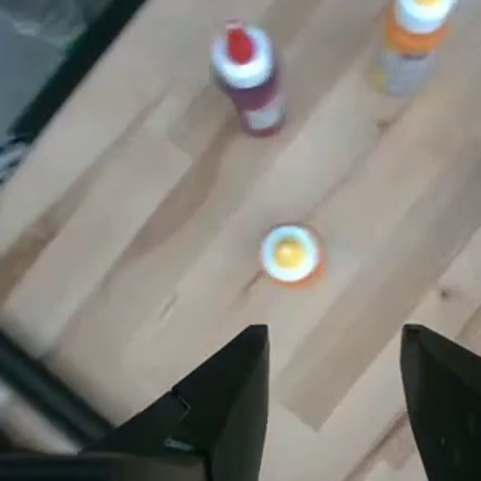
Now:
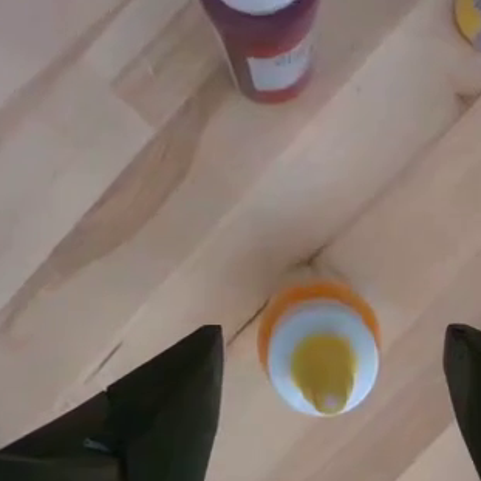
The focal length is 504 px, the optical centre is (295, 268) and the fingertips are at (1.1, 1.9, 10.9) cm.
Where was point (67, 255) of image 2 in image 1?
[140, 244]
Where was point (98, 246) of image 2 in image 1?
[159, 236]
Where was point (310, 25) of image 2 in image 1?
[278, 90]
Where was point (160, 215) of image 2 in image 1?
[198, 213]
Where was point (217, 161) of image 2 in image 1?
[232, 176]
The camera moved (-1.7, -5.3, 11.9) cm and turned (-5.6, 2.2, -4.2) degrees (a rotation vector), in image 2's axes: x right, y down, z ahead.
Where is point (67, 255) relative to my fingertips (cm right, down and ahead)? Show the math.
Same point in image 1: (140, 244)
Lens distortion: small
Corrected for the turn = (140, 244) rotated by (5.6, -2.2, 4.2) degrees = (121, 181)
Disparity in y = 181 - 255 = -74 px
Pixels from centre = 181 - 268 = -87 px
Depth = (focal length × move down - pixels from centre × move ahead) / disparity = (504 × (-5.3) - (-87) × 11.9) / (-74) = (-2671.2 - (-1035.3)) / (-74) = -1635.9 / (-74) = 22.1 cm
Right of the camera = (x - centre x) × depth / focal length = (67 - 295) × 22.1 / 504 = -10.0 cm
Down from the camera = (y - centre y) × depth / focal length = (255 - 268) × 22.1 / 504 = -0.6 cm
Offset = (right, down, depth) - fingertips = (-10.0, -0.6, 22.1) - (1.1, 1.9, 10.9) = (-11.1, -2.5, 11.2) cm
Would closing now pinch that exact spot? no
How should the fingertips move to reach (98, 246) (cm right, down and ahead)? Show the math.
Same point in image 1: (159, 236)
Lens distortion: small
Corrected for the turn = (159, 236) rotated by (5.6, -2.2, 4.2) degrees = (141, 175)
Disparity in y = 175 - 246 = -71 px
Pixels from centre = 175 - 268 = -93 px
Depth = (focal length × move down - pixels from centre × move ahead) / disparity = (504 × (-5.3) - (-93) × 11.9) / (-71) = (-2671.2 - (-1106.7)) / (-71) = -1564.5 / (-71) = 22.0 cm
Right of the camera = (x - centre x) × depth / focal length = (98 - 295) × 22.0 / 504 = -8.6 cm
Down from the camera = (y - centre y) × depth / focal length = (246 - 268) × 22.0 / 504 = -1.0 cm
Offset = (right, down, depth) - fingertips = (-8.6, -1.0, 22.0) - (1.1, 1.9, 10.9) = (-9.7, -2.9, 11.1) cm
Would closing now pinch that exact spot? no
